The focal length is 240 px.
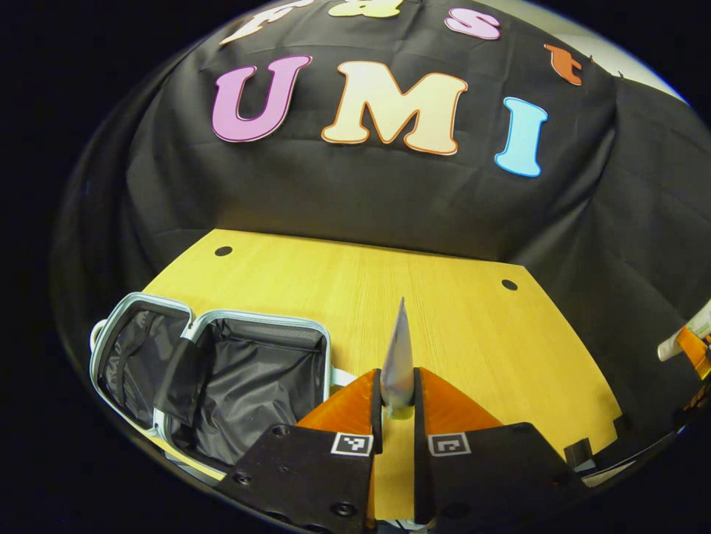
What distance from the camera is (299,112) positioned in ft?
1.520

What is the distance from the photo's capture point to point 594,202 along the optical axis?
454mm

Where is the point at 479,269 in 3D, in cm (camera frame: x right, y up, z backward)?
(36.3, -0.8, -62.8)

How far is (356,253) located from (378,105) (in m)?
0.448

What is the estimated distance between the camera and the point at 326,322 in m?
0.430

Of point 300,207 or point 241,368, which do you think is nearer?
point 241,368

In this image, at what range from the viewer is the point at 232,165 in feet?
1.834

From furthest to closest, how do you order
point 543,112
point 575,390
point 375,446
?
point 543,112
point 575,390
point 375,446

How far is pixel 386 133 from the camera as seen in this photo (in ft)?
1.608

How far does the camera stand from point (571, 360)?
0.317 meters

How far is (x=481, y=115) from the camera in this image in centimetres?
42.7

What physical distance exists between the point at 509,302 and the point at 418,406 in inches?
21.55

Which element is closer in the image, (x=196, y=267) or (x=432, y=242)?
(x=196, y=267)

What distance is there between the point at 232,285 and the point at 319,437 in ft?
1.666

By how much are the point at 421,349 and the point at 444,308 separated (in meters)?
0.141

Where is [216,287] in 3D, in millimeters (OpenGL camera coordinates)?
(-327, -50, -482)

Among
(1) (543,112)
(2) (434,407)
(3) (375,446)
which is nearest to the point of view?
(3) (375,446)

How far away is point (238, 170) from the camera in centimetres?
57.0

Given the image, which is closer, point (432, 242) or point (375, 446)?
point (375, 446)

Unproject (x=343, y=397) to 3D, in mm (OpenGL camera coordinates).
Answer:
(-9, -72, -99)

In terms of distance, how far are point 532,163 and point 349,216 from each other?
0.558 metres

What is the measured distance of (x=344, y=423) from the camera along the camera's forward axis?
7.7 centimetres

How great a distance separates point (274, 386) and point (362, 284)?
0.318 m
